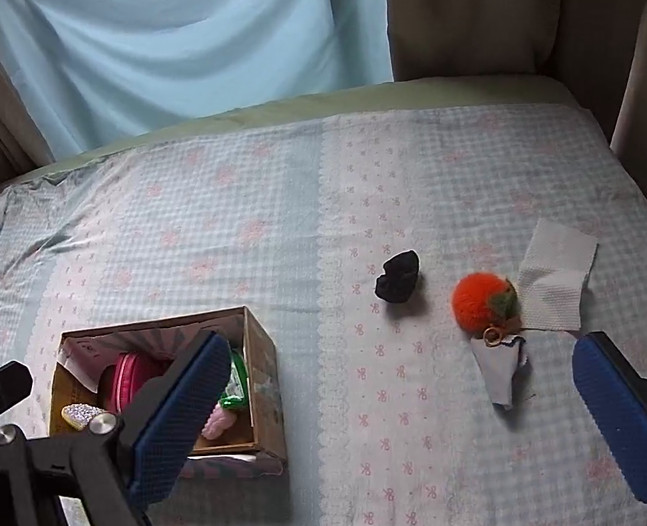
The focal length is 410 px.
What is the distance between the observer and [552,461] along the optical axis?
0.35 meters

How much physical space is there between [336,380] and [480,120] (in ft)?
1.71

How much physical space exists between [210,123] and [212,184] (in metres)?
0.21

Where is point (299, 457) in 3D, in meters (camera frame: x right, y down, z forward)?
(-0.035, 0.222, 0.431)

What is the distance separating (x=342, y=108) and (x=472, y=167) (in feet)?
1.01

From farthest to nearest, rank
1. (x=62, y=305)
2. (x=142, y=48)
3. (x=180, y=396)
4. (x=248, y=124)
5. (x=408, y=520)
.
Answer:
(x=142, y=48)
(x=248, y=124)
(x=62, y=305)
(x=408, y=520)
(x=180, y=396)

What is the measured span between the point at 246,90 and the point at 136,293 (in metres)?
0.67

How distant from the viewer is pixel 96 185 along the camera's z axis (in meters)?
0.83

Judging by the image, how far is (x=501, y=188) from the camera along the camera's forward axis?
0.58 meters

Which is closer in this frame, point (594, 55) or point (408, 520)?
point (408, 520)

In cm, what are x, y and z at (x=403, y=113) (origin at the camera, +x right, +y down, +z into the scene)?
(14.6, -28.2, 72.5)

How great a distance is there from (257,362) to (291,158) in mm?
410

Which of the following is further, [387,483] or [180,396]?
[387,483]

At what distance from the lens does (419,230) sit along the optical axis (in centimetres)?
57.0

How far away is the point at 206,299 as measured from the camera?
59.1cm

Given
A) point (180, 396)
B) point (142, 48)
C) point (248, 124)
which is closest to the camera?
point (180, 396)

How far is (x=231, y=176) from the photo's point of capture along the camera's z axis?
73.1 cm

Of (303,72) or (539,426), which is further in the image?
(303,72)

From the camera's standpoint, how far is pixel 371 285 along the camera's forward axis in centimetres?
54.1

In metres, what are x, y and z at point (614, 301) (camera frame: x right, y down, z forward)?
(0.366, 0.060, 0.425)

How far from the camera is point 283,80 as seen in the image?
102.6 cm

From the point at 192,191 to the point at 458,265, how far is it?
1.627 ft

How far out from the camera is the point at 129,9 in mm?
848
